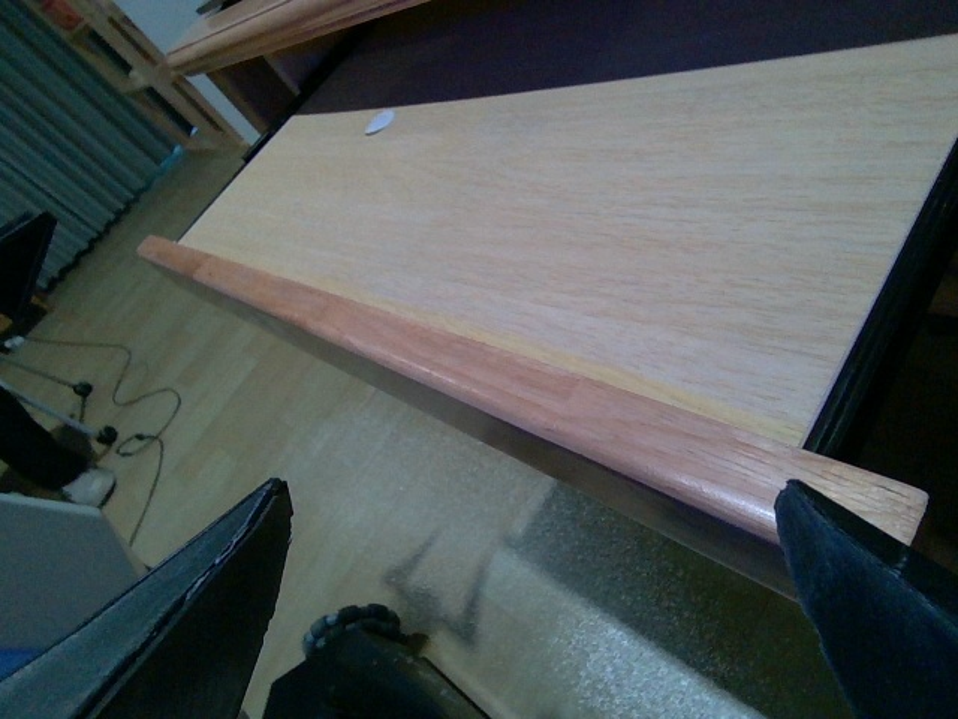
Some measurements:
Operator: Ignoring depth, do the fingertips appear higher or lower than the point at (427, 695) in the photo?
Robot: higher
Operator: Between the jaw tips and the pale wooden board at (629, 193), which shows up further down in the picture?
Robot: the jaw tips
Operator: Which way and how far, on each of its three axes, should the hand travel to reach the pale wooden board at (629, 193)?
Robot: 5.0 centimeters to the right / 1.2 centimeters up / 15.8 centimeters forward
